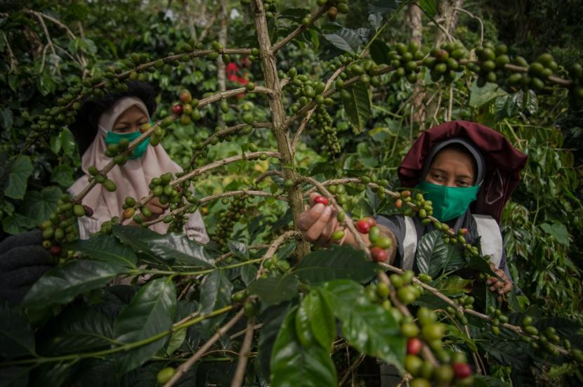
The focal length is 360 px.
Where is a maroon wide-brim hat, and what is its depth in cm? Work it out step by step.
Pixel: (491, 153)
Endpoints: (414, 143), (519, 178)
Apparent span = sqrt((519 - 414)^2 + (178 - 143)^2) = 111 px
True span: about 28.4 cm
Depth = focal length * true span / apparent span = 360 * 28.4 / 111 = 92.1 cm
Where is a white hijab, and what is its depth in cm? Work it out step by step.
Pixel: (125, 173)
Endpoints: (116, 215), (129, 97)
Apparent span = sqrt((129 - 116)^2 + (215 - 97)^2) = 119 px
True span: about 35.4 cm
Depth = focal length * true span / apparent span = 360 * 35.4 / 119 = 107.1 cm
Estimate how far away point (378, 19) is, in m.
0.653
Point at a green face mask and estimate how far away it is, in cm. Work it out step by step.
Pixel: (449, 199)
Endpoints: (415, 187), (475, 199)
Apparent span = sqrt((475 - 415)^2 + (199 - 187)^2) = 61 px
True span: about 15.0 cm
Depth = focal length * true span / apparent span = 360 * 15.0 / 61 = 88.5 cm
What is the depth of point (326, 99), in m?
0.558
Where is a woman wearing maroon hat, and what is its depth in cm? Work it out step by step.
Pixel: (452, 190)
Endpoints: (311, 241), (524, 165)
Apparent span = sqrt((524 - 311)^2 + (241 - 165)^2) = 226 px
True span: about 56.3 cm
Depth = focal length * true span / apparent span = 360 * 56.3 / 226 = 89.7 cm
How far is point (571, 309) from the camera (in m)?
1.335
